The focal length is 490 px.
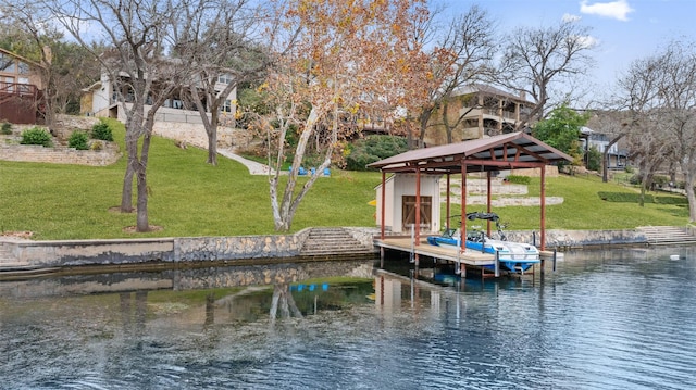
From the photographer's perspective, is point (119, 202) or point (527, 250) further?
point (119, 202)

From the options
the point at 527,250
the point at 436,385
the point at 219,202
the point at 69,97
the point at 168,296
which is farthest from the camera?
the point at 69,97

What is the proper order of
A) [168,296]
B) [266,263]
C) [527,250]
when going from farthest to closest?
1. [266,263]
2. [527,250]
3. [168,296]

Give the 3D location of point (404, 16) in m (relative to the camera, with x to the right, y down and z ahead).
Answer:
(2.87, -9.15, 25.36)

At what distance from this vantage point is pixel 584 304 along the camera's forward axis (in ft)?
46.8

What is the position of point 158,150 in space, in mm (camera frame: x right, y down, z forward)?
(-15423, -3624, 40188)

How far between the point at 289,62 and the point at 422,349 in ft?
50.7

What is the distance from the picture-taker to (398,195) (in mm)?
25672

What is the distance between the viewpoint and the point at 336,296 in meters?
15.3

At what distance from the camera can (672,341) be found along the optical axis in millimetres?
10695

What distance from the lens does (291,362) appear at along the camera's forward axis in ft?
30.1

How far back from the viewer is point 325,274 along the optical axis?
1923 cm

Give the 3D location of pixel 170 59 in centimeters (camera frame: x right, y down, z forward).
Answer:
(-882, -674, 2452)

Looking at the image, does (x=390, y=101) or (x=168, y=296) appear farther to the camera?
(x=390, y=101)

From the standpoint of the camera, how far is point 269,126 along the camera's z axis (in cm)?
2139

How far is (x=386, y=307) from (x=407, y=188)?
12.7 metres

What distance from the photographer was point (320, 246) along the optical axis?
23.1 metres

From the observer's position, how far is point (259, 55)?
26.9m

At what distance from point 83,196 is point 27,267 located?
27.2 ft

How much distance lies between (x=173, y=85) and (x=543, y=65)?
1370 inches

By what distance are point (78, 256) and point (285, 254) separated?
26.6 ft

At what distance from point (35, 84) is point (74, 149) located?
34.5ft

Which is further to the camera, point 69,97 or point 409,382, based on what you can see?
point 69,97
